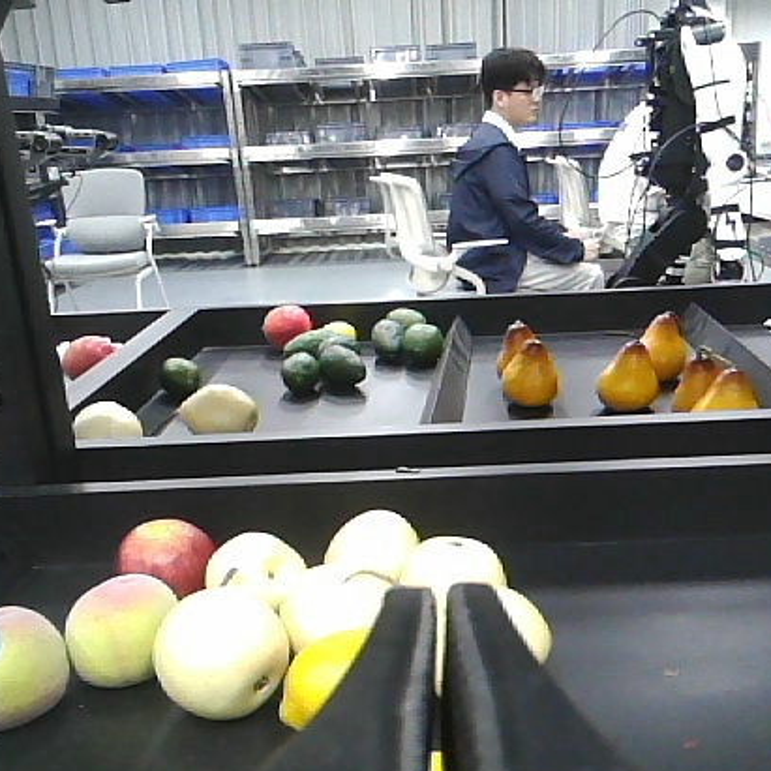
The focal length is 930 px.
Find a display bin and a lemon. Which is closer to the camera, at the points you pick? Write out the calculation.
Display bin: at (764, 633), depth ≈ 67.8 cm
Lemon: at (321, 665), depth ≈ 56.8 cm
Comparison: 56.8 < 67.8
Answer: lemon
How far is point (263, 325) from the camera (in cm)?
154.8
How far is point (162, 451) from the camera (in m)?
0.93
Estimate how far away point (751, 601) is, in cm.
72.3
